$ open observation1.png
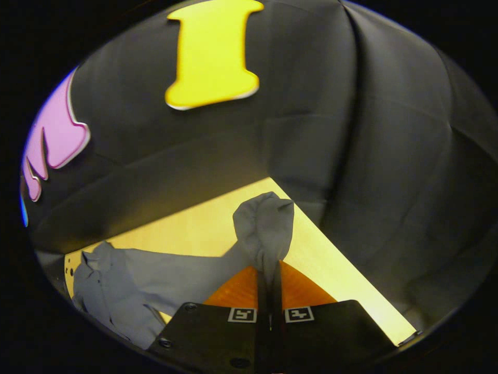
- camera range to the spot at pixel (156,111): 265 mm.
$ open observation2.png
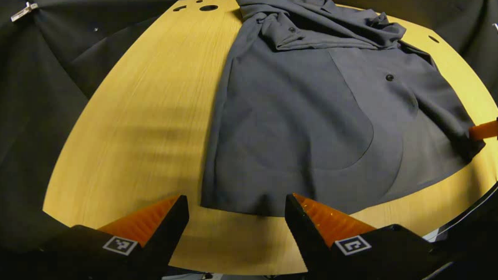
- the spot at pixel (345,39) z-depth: 320 mm.
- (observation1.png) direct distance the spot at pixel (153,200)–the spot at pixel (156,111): 273 mm.
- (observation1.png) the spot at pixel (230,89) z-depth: 300 mm.
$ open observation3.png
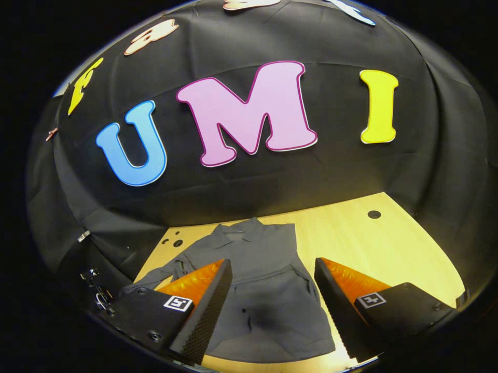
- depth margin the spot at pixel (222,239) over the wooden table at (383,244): 257 mm.
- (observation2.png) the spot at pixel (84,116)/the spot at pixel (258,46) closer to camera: The spot at pixel (84,116).
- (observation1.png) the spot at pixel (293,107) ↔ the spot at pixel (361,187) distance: 356 mm.
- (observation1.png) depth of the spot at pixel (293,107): 409 mm.
